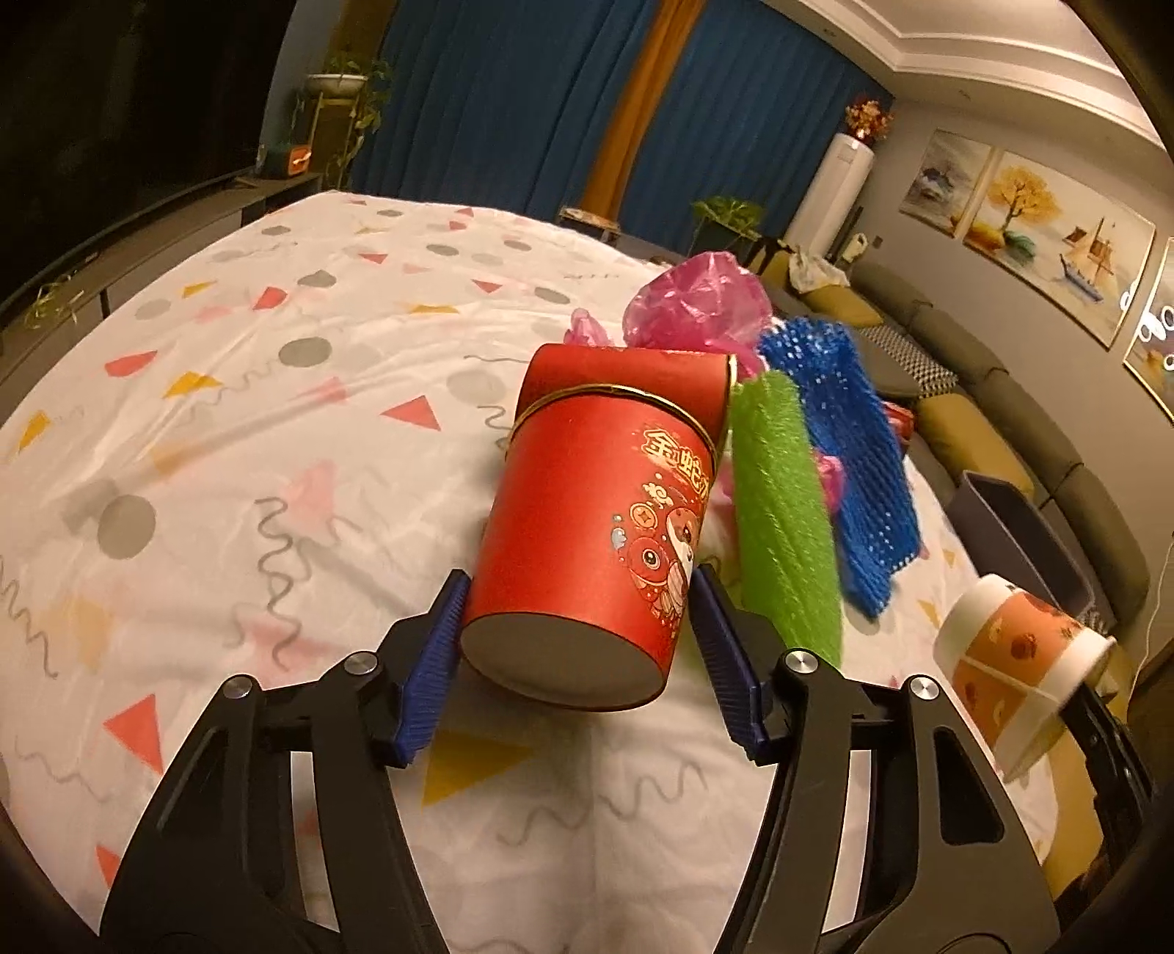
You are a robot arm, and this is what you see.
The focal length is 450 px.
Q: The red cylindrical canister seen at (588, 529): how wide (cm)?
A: approx. 5.3 cm
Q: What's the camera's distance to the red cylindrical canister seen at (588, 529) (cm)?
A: approx. 10.2 cm
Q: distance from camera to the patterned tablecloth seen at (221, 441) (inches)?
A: approx. 5.7 in
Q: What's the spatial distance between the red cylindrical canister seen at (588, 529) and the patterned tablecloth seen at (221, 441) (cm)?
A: approx. 16.5 cm
